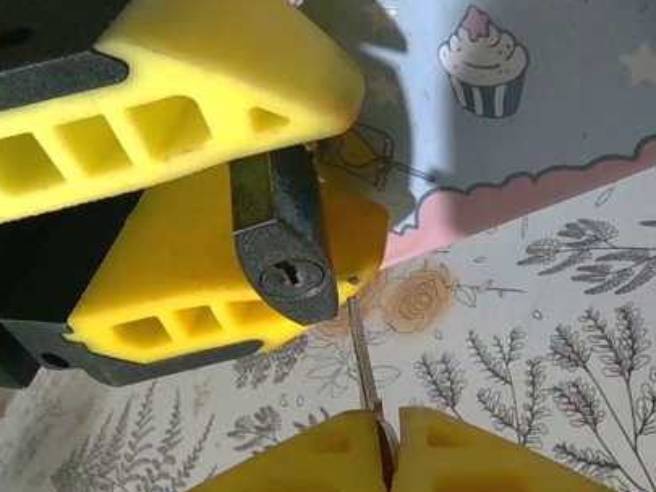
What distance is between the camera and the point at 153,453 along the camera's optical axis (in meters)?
0.308

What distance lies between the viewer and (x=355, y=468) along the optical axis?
7.5 cm

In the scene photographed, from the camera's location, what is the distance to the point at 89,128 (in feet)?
0.309

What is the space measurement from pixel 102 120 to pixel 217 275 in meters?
0.035

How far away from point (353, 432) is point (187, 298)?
1.84 inches

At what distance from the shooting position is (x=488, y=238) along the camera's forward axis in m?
0.222

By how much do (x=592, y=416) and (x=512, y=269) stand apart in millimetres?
59

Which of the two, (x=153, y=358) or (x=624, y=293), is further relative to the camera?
(x=624, y=293)

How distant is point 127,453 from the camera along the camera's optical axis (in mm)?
327

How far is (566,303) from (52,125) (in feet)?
0.483

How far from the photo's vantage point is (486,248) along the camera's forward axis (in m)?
0.220

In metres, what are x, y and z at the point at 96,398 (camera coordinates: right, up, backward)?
(-0.136, -0.090, -0.390)

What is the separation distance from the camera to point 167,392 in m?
0.332

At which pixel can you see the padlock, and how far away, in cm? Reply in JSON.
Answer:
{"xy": [285, 240], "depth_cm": 9.7}

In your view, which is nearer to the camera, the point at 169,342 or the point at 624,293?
the point at 169,342

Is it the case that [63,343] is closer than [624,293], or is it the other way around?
[63,343]

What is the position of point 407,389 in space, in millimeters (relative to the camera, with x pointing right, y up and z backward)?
(27, -47, -212)

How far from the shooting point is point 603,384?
161 mm

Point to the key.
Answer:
(365, 374)
